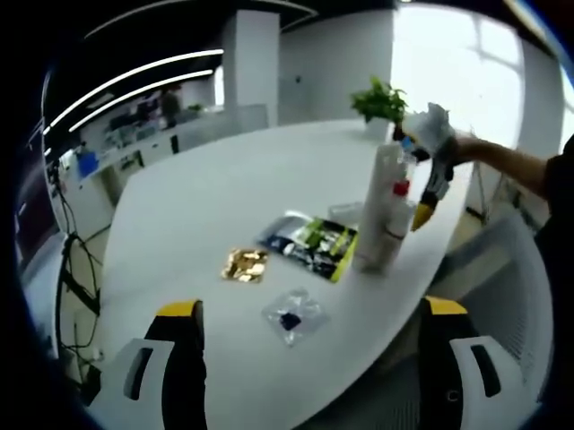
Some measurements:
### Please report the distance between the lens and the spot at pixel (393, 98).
Somewhere near 31.7 inches.

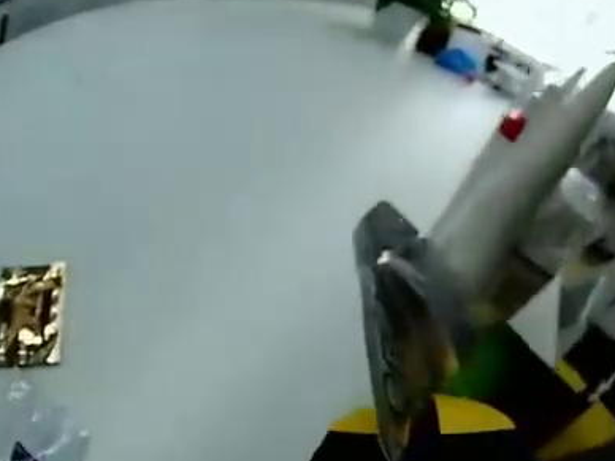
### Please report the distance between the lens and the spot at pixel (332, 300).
Somewhere near 7.7 inches.

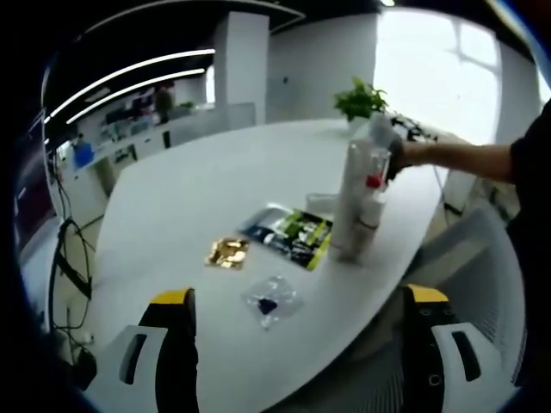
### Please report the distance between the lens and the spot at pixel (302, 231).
Somewhere near 13.0 inches.

